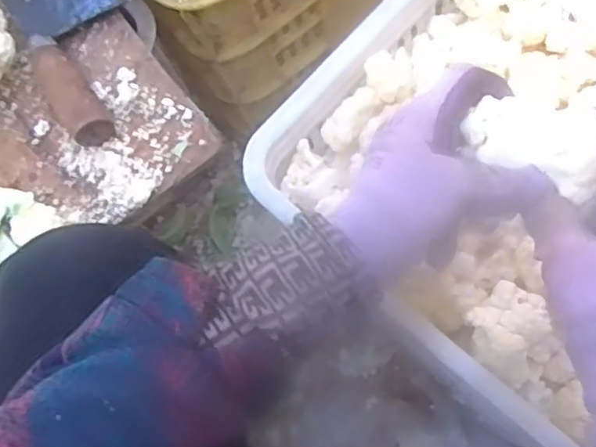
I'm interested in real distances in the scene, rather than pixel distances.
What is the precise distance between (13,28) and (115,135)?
0.127m

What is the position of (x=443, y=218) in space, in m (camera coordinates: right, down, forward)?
(0.071, -0.002, 0.285)

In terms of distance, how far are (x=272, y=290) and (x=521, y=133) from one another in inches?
5.79

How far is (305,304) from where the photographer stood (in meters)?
0.275

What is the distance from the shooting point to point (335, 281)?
278 mm

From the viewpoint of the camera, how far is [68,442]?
0.267m

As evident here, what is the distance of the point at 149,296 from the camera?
29.6 cm

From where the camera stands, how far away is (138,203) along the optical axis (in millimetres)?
484

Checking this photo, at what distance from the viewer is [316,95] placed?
0.489 m

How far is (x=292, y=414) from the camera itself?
699 millimetres

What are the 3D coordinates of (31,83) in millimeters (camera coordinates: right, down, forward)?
(-204, -108, 537)

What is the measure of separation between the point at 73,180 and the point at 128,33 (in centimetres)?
13.1

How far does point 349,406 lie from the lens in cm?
67.0

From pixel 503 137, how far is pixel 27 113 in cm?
39.4

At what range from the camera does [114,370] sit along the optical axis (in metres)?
0.281

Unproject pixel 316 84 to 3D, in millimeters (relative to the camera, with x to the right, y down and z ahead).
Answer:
(19, -106, 487)
